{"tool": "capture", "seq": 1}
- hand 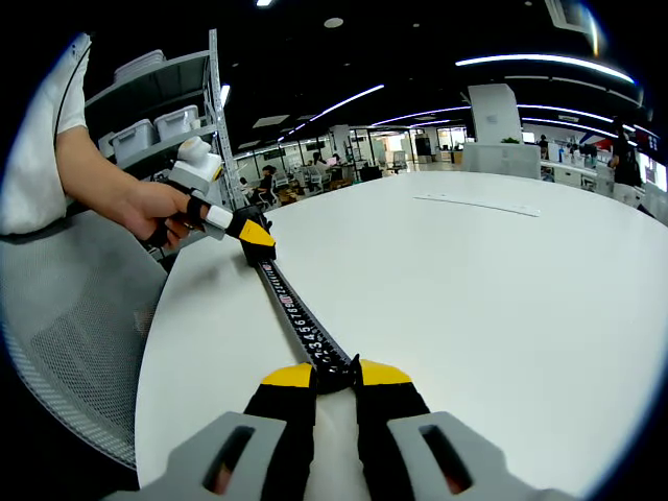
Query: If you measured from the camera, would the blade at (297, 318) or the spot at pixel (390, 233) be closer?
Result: blade at (297, 318)
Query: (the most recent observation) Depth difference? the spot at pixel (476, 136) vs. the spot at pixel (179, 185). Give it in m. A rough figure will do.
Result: 3.45
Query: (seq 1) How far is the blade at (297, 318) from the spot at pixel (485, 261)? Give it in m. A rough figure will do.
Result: 0.20
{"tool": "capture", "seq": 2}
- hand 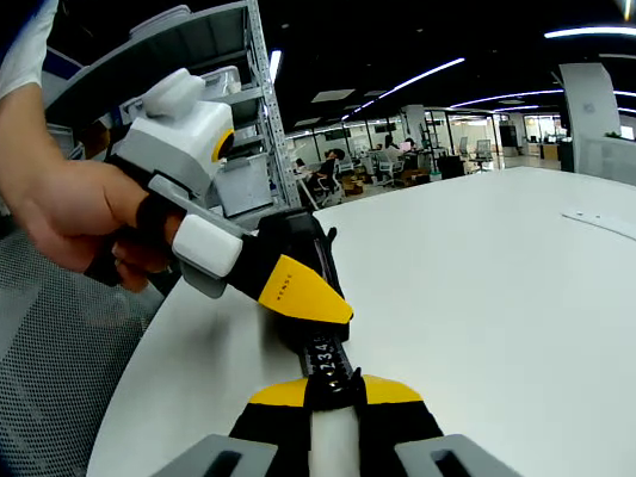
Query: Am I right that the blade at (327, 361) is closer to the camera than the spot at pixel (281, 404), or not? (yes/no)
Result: No.
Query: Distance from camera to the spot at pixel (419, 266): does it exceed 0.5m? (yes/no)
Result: No.
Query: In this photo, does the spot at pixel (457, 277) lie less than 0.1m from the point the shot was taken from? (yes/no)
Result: No.
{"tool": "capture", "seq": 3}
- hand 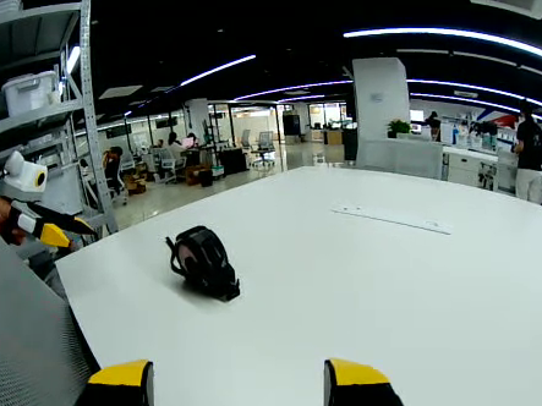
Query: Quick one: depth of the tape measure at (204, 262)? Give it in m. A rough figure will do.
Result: 0.32
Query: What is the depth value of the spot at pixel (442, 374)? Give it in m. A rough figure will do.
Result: 0.17
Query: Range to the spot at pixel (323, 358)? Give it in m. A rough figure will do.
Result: 0.22
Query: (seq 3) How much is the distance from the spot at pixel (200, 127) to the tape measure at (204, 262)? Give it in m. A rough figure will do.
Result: 5.46
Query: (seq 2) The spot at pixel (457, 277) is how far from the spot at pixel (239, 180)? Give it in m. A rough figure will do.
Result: 1.13
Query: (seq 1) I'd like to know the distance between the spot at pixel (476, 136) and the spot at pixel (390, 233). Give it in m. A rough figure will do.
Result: 5.27
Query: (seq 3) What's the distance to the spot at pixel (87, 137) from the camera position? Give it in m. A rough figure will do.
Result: 0.88
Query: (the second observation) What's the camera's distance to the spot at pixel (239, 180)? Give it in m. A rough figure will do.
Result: 1.15
